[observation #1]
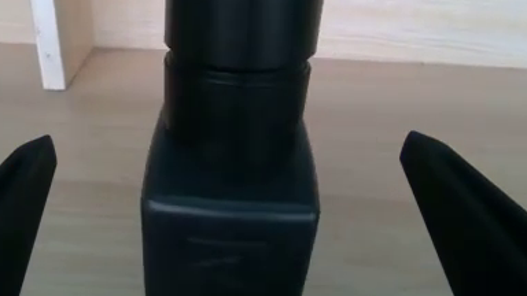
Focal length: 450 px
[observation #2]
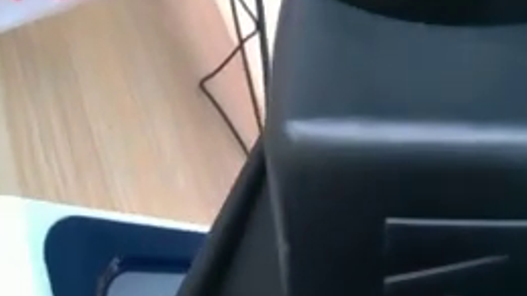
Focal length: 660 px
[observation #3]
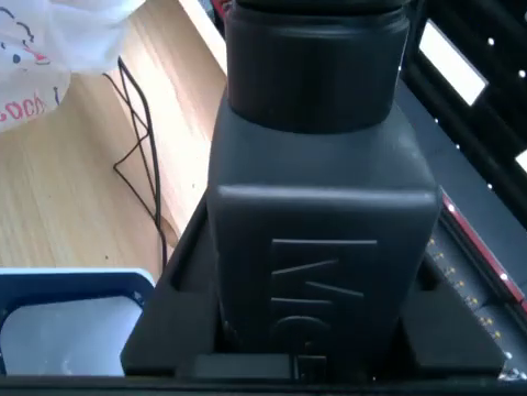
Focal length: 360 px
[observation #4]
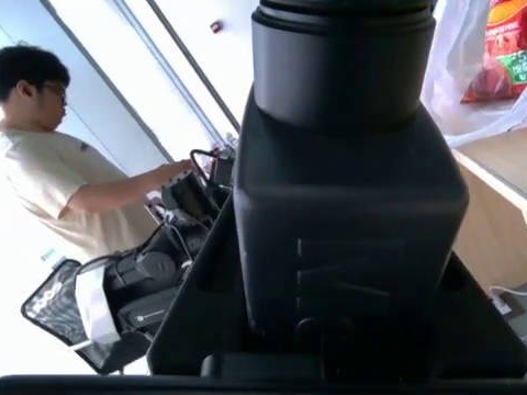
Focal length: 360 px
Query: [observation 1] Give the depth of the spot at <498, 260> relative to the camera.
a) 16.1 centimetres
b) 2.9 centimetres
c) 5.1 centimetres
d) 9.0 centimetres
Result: d)
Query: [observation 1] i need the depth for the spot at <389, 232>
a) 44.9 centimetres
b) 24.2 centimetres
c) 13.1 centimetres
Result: b)
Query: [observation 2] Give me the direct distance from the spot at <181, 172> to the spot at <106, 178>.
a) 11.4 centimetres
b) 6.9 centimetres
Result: b)
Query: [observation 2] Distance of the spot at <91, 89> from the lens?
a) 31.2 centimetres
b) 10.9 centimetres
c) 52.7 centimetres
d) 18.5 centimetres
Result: a)
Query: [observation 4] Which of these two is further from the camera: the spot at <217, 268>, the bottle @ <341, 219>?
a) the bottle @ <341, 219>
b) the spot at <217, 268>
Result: b)
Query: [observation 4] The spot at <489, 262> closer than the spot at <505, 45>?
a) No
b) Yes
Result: a)
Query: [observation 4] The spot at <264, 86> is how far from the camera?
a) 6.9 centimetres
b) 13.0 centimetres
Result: a)
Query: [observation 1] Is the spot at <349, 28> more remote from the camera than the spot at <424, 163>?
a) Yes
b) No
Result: a)
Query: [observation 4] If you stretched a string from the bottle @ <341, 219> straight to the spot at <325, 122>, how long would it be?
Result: 1.9 centimetres.
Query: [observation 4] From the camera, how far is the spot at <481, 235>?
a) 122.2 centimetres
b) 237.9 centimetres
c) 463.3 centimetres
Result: a)
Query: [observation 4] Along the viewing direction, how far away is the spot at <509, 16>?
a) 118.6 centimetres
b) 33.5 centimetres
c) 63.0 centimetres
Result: b)
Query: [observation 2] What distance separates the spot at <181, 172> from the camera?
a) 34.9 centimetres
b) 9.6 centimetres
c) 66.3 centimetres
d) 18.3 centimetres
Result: a)
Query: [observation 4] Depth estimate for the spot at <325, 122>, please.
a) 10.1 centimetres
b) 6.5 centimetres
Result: b)
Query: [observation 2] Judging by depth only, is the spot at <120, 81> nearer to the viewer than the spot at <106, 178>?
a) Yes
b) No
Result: b)
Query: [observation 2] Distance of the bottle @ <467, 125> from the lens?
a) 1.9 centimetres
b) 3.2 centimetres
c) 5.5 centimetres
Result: c)
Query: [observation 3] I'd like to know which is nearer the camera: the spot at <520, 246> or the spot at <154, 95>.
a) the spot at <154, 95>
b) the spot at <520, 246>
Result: a)
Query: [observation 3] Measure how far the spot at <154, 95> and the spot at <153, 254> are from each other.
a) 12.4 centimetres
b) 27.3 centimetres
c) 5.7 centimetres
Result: b)
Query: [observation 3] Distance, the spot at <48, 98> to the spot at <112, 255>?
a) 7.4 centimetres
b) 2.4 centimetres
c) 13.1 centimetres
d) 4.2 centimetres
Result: c)
